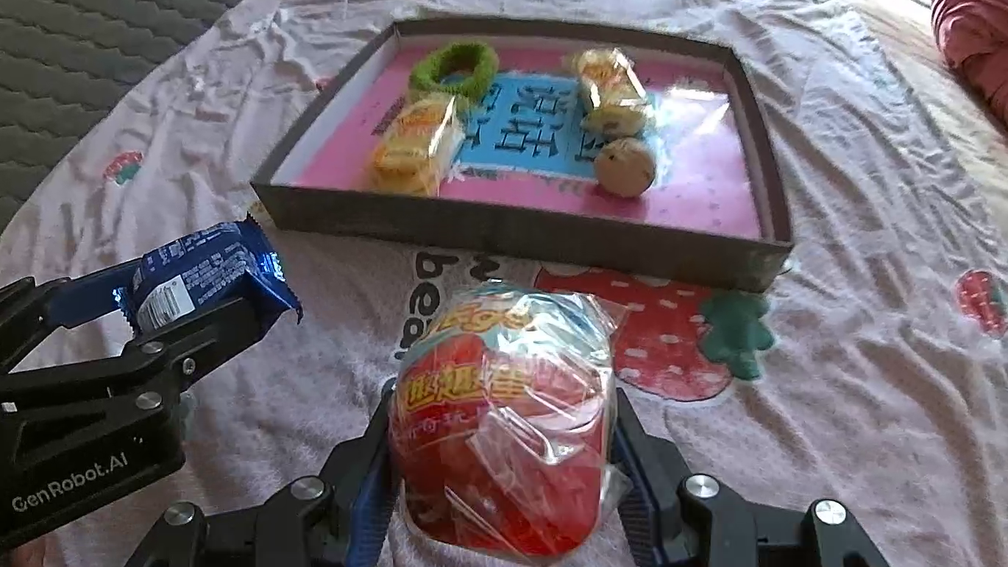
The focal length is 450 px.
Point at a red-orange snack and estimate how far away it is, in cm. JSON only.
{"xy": [500, 425], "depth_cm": 7.9}
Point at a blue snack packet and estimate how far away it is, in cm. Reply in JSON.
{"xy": [230, 258], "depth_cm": 14.7}
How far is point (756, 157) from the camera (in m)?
0.250
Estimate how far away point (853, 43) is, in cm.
39.2
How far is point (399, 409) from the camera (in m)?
0.087
